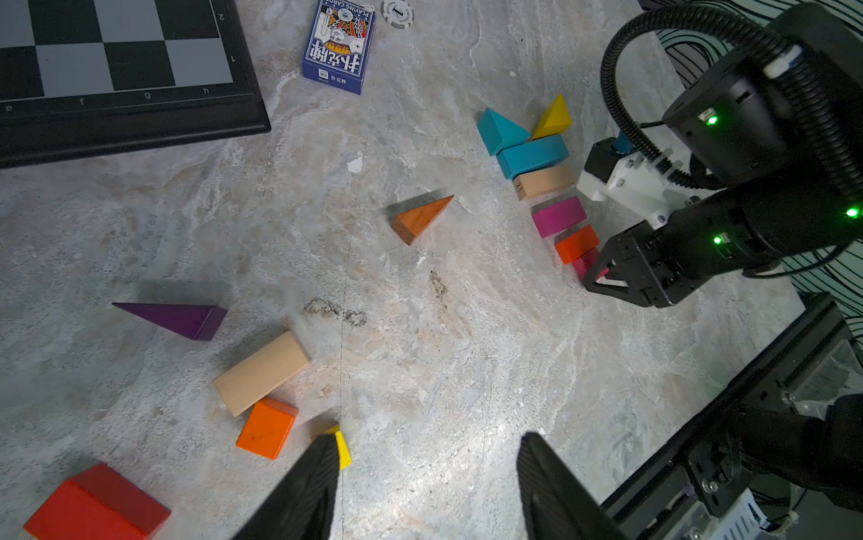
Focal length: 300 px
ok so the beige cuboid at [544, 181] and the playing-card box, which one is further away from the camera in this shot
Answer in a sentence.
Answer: Out of the beige cuboid at [544, 181] and the playing-card box, the one further from the camera is the beige cuboid.
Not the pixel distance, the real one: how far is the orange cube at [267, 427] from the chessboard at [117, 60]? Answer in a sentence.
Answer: Measured in 3D, the distance from the orange cube to the chessboard is 279 mm.
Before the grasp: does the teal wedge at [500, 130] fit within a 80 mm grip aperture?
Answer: Yes.
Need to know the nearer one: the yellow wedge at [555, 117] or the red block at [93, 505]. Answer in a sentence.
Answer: When the yellow wedge at [555, 117] and the red block at [93, 505] are compared by distance to the camera, the closer is the red block.
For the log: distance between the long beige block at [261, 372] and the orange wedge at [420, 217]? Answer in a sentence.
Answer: The orange wedge at [420, 217] lies at a distance from the long beige block at [261, 372] of about 174 mm.
